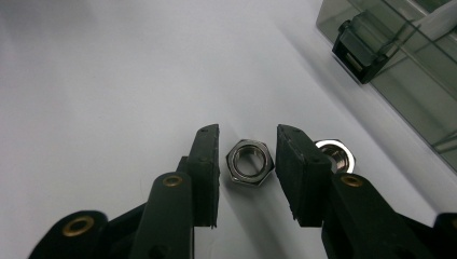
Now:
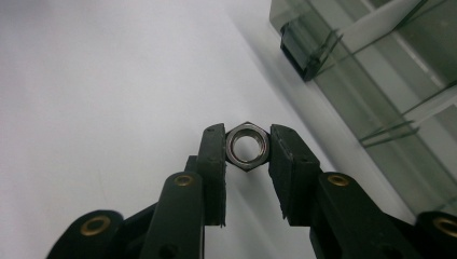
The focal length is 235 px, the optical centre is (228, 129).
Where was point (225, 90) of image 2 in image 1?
[275, 94]
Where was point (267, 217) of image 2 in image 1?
hidden
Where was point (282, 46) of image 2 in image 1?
[336, 48]
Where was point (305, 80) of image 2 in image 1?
[363, 82]
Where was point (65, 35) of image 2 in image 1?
[106, 42]
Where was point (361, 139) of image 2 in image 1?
[433, 145]
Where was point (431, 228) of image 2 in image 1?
on the gripper
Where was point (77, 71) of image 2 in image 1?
[117, 77]
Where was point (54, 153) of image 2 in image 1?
[91, 161]
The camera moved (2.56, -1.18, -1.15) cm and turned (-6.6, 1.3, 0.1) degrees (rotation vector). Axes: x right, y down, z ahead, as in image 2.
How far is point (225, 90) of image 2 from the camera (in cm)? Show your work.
In image 1: (275, 94)
Lens distortion: small
Corrected for the turn = (275, 94) rotated by (6.6, -1.3, -0.1) degrees = (270, 66)
Shift in x = 270 - 225 = 45 px
Pixels from centre = 270 - 228 = 42 px
Depth = (focal length × move right - pixels from centre × move ahead) / shift = (235 × 2.56 - 42 × (-1.15)) / 45 = (601.6 - (-48.3)) / 45 = 649.9 / 45 = 14.4 cm
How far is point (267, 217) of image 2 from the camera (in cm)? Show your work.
In image 1: hidden, so can't triangulate
Depth by eye ≈ 12.5 cm
